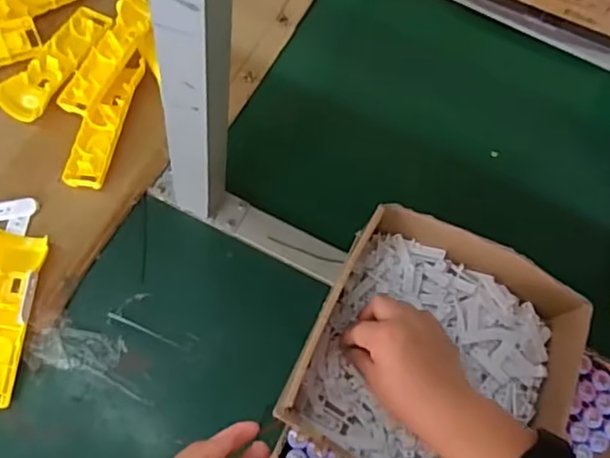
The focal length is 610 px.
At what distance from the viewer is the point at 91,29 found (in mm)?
711

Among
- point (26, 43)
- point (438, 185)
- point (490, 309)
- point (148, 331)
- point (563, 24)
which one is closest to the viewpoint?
point (490, 309)

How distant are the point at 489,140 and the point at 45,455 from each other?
69.0 centimetres

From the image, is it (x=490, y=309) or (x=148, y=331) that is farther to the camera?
(x=148, y=331)

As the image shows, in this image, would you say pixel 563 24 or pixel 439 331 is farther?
pixel 563 24

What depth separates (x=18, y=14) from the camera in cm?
70.0

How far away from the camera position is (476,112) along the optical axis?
88.8cm

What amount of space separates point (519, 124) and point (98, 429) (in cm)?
66.3

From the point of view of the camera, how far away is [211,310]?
0.608 meters

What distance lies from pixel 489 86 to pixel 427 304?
1.489 feet

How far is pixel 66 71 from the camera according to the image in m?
0.675

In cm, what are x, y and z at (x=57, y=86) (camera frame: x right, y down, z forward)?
(-27.0, -15.5, 66.7)

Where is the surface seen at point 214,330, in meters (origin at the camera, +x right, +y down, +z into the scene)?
(-0.090, 0.100, 0.600)

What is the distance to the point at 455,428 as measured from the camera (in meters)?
0.403

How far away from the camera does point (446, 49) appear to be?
0.875m

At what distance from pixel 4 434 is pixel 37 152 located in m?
0.285

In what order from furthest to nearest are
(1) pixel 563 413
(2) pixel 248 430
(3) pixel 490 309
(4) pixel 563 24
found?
1. (4) pixel 563 24
2. (3) pixel 490 309
3. (1) pixel 563 413
4. (2) pixel 248 430

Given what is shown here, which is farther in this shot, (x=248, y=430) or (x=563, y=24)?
(x=563, y=24)

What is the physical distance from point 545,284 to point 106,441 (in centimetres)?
41.3

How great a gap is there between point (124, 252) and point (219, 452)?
282mm

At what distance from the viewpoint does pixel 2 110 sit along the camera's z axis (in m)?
0.653

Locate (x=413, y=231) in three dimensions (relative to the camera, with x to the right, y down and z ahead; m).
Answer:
(0.092, 0.002, 0.526)

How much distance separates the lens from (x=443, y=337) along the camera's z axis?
45.2 centimetres
